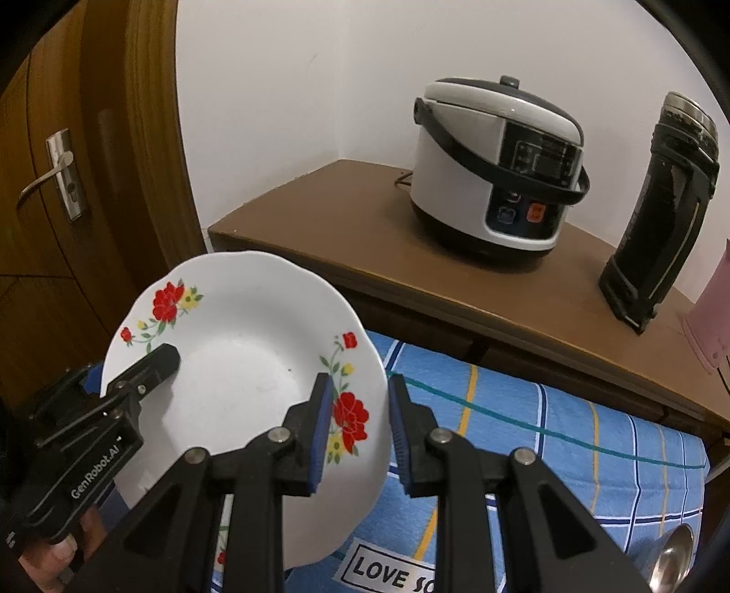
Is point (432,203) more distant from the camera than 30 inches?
no
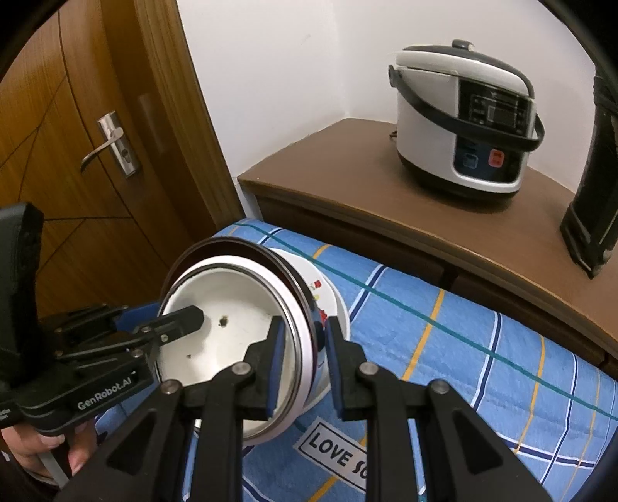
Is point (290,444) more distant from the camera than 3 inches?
yes
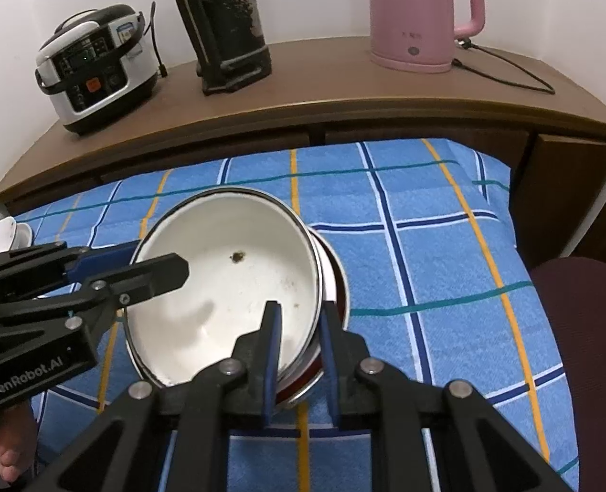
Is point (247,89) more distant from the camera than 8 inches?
yes
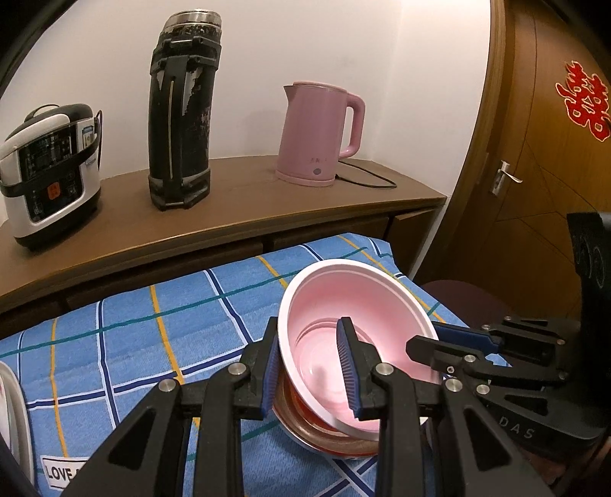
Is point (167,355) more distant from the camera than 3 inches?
yes
